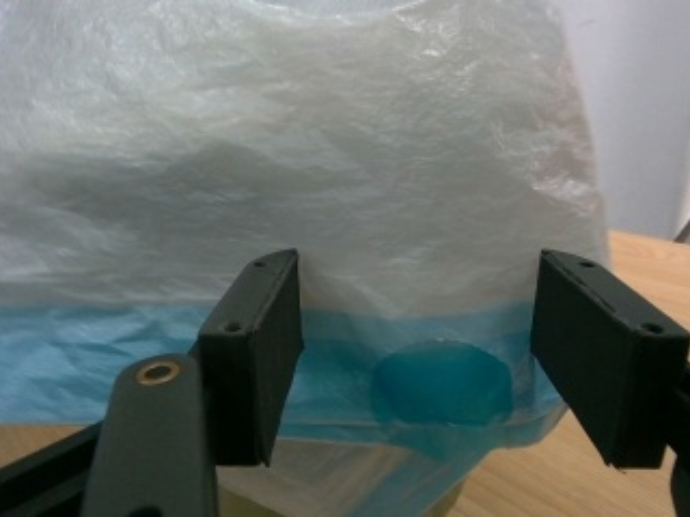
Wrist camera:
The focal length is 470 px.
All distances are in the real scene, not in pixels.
**Next, the distance between the spot at <678, 104> and the spot at <279, 380>.**
1.790 metres.

**0.06 metres: is the spot at <503, 427> farther than that from the camera? (yes/no)**
Yes.

**Where in the image do you see the bag, and how far from the camera (in m)? (Use N/A if it's out of view.)**
<246, 194>, 0.113 metres

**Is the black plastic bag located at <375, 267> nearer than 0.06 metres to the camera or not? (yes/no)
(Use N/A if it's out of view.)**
N/A

